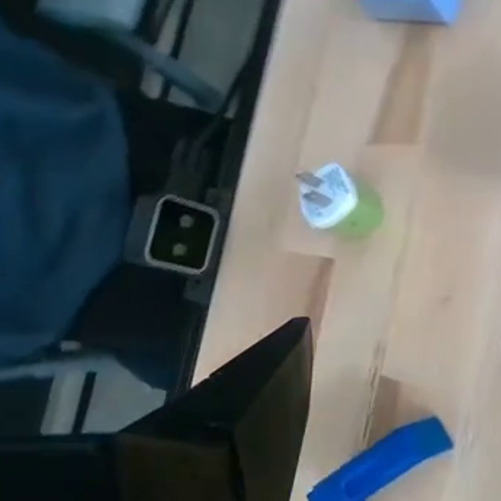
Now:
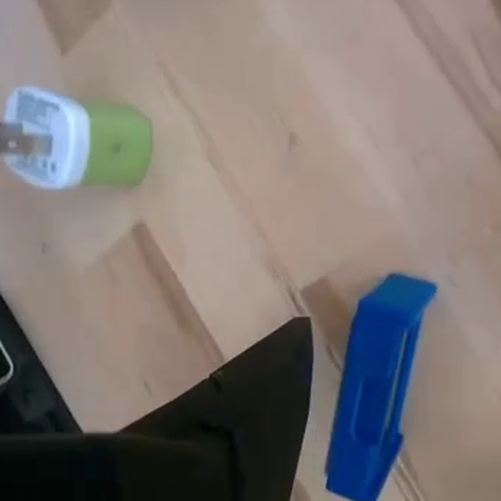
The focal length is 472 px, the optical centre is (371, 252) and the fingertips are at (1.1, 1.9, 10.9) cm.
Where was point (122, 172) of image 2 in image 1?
[348, 233]
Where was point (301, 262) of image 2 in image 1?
[395, 361]
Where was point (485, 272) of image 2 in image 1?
[484, 469]
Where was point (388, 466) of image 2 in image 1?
out of view
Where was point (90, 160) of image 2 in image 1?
[338, 224]
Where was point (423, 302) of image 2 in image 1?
[435, 452]
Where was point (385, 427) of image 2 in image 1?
[361, 494]
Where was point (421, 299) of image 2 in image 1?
[436, 450]
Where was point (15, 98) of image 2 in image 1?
[330, 167]
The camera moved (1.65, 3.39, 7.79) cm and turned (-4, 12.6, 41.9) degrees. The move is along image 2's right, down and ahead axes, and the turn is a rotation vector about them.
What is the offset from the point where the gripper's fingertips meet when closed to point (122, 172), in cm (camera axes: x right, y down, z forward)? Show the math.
Same point in image 1: (348, 233)
Lens distortion: small
Without the rotation = (348, 233) rotated by (4, -12.6, -41.9) degrees = (231, 260)
Shift in x = 231 - 122 = 109 px
Pixels from centre = 231 - 371 = -140 px
Depth = (focal length * move right - pixels from centre * move ahead) / shift = (472 * 1.65 - (-140) * 7.79) / 109 = (778.8 - (-1090.6)) / 109 = 1869.4 / 109 = 17.2 cm
Right of the camera = (x - centre x) * depth / focal length = (122 - 371) * 17.2 / 472 = -9.1 cm
Down from the camera = (y - centre y) * depth / focal length = (172 - 252) * 17.2 / 472 = -2.9 cm
From the fingertips = (right, down, depth) - fingertips = (-9.1, -2.9, 17.2) - (1.1, 1.9, 10.9) = (-10.2, -4.8, 6.3) cm
Between the fingers? no
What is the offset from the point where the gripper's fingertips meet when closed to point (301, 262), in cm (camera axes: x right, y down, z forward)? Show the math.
Same point in image 1: (395, 361)
Lens distortion: small
Without the rotation = (395, 361) rotated by (4, -12.6, -41.9) degrees = (355, 322)
Shift in y = 322 - 262 = 60 px
Pixels from centre = 322 - 252 = 70 px
Depth = (focal length * move down - pixels from centre * move ahead) / shift = (472 * 3.39 - 70 * 7.79) / 60 = (1600.08 - 545.3) / 60 = 1054.78 / 60 = 17.6 cm
Right of the camera = (x - centre x) * depth / focal length = (301 - 371) * 17.6 / 472 = -2.6 cm
Down from the camera = (y - centre y) * depth / focal length = (262 - 252) * 17.6 / 472 = 0.4 cm
From the fingertips = (right, down, depth) - fingertips = (-2.6, 0.4, 17.6) - (1.1, 1.9, 10.9) = (-3.7, -1.5, 6.7) cm
Between the fingers? no
